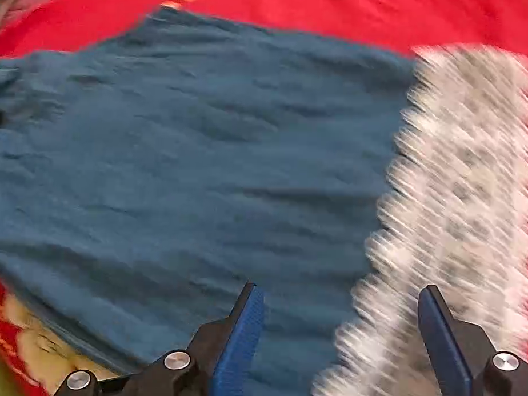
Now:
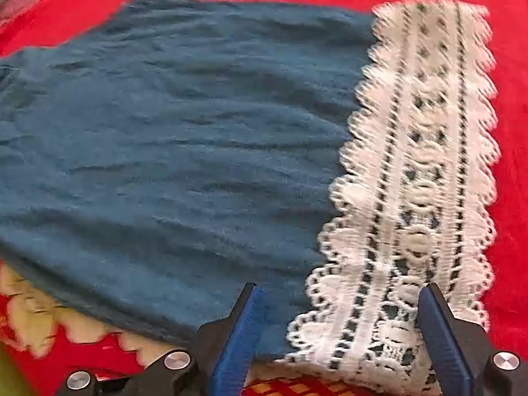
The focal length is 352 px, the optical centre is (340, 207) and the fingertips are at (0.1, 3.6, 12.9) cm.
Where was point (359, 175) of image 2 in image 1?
[397, 231]
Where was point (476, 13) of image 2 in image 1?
[524, 66]
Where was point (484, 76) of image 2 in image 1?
out of view
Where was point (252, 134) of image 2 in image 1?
[287, 184]
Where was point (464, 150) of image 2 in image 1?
[509, 210]
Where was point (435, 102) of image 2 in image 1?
[479, 157]
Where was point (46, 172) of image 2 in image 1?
[57, 200]
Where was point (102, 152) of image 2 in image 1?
[121, 188]
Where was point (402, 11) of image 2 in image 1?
[447, 57]
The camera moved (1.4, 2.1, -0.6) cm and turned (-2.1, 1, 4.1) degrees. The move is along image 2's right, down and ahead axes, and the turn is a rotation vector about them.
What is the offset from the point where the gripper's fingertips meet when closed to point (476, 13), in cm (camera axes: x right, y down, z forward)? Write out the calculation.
Match in image 1: (524, 66)
Lens distortion: too large to triangulate
Depth by eye ≈ 17.0 cm
Right of the camera ≈ 7.9 cm
Down from the camera ≈ -11.2 cm
From the fingertips = (right, down, depth) - fingertips = (7.9, -11.2, 17.0) - (0.1, 3.6, 12.9) = (7.8, -14.8, 4.1) cm
Is that point where the fingertips would close? no
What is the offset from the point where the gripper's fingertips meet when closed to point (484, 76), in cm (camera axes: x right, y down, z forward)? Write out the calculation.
Match in image 1: out of view, so can't triangulate
Depth by eye ≈ 15.9 cm
Right of the camera ≈ 7.3 cm
Down from the camera ≈ -6.6 cm
From the fingertips = (right, down, depth) - fingertips = (7.3, -6.6, 15.9) - (0.1, 3.6, 12.9) = (7.2, -10.2, 3.0) cm
Is that point where the fingertips would close? no
